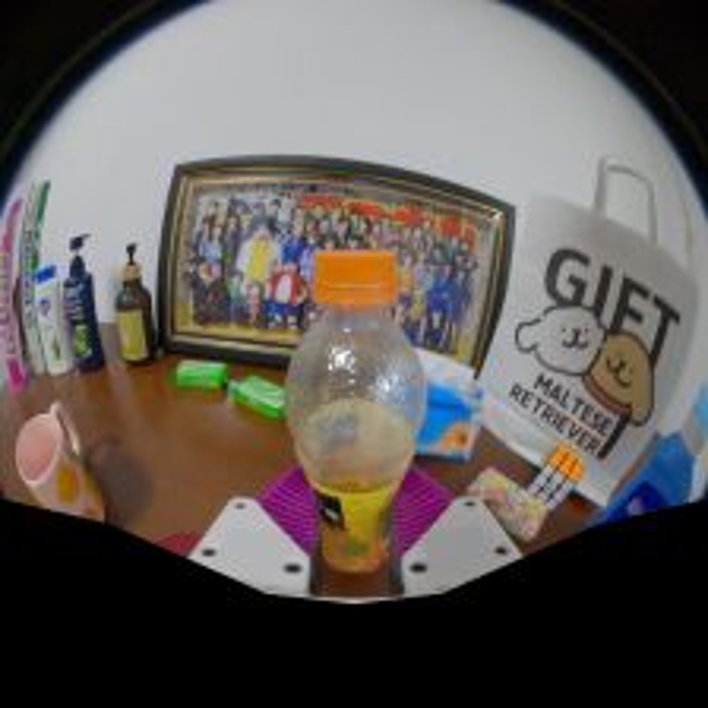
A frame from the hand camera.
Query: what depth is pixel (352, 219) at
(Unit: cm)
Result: 41cm.
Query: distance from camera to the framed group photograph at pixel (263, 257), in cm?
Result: 41cm.
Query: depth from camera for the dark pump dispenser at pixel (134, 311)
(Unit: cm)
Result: 33cm.
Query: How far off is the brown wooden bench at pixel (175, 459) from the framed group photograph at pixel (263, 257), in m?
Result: 0.33m.
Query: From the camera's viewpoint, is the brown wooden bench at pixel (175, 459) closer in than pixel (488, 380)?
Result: Yes.
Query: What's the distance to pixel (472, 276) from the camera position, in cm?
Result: 45cm.
